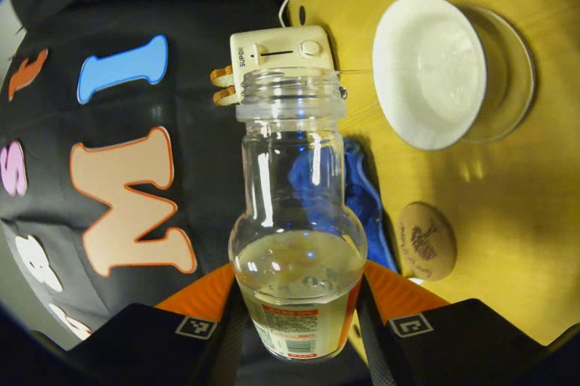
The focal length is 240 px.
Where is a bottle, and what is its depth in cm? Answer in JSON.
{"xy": [299, 245], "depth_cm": 8.2}
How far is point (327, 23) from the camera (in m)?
0.336
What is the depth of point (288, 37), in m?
0.293
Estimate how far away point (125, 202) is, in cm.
42.5
